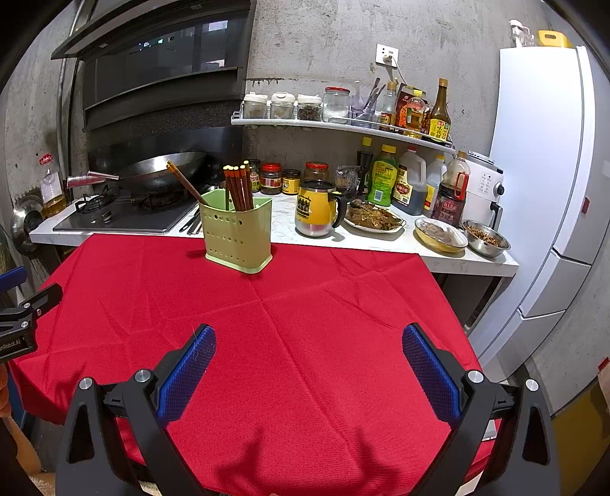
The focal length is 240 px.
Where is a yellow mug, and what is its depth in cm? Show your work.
Position in the image: (316, 216)
Endpoints: (296, 206), (346, 211)
Size in the image = sqrt((346 - 296)**2 + (211 - 206)**2) = 50 px
Physical size ~ 12.2 cm
Depth = focal length * physical size / size in the image = 240 * 12.2 / 50 = 58.6 cm
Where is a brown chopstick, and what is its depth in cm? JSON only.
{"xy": [172, 168], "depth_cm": 33.1}
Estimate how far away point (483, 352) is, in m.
0.768
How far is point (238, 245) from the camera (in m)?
0.429
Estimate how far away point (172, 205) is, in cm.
69.9
